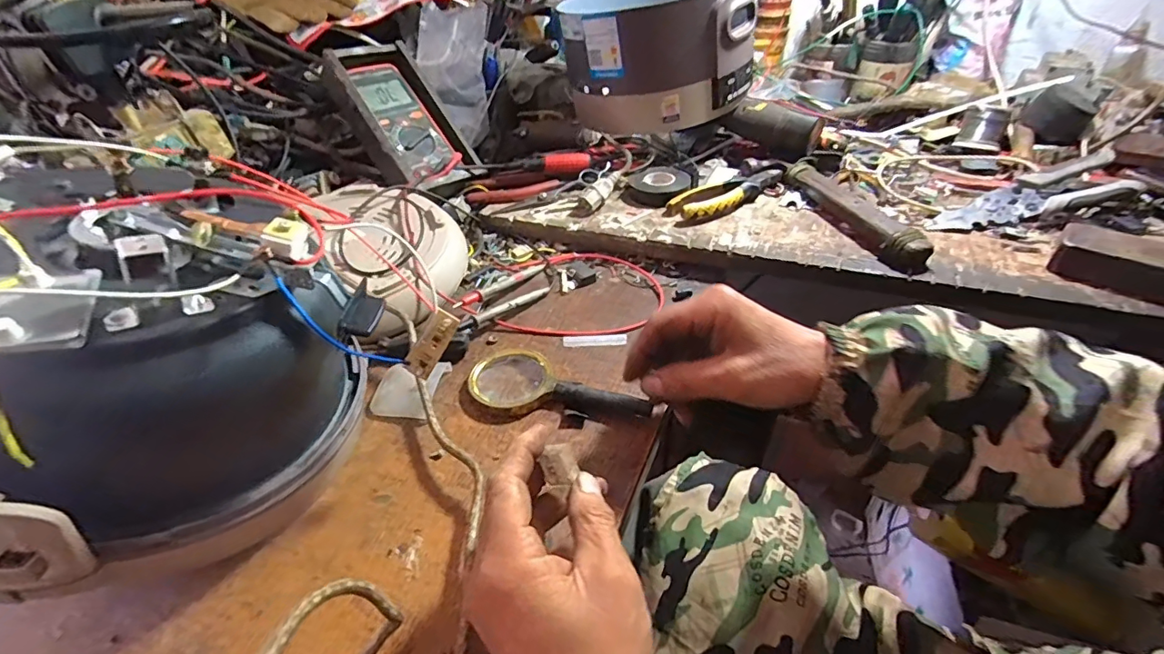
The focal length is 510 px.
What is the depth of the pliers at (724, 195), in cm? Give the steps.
Edge pixels: (665, 212), (781, 180)
Actual span parallel to the image plane ≈ 14.4 cm
Span in the image = √((781 - 665)² + (212 - 180)²) = 120 px
Depth = focal length · actual span / span in the image = 510 · 14.4 / 120 = 61.2 cm
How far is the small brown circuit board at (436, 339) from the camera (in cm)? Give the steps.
Edge pixels: (450, 312), (413, 374)
Actual span parallel to the image plane ≈ 4.7 cm
Span in the image = √((450 - 413)² + (374 - 312)²) = 72 px
Depth = focal length · actual span / span in the image = 510 · 4.7 / 72 = 33.3 cm
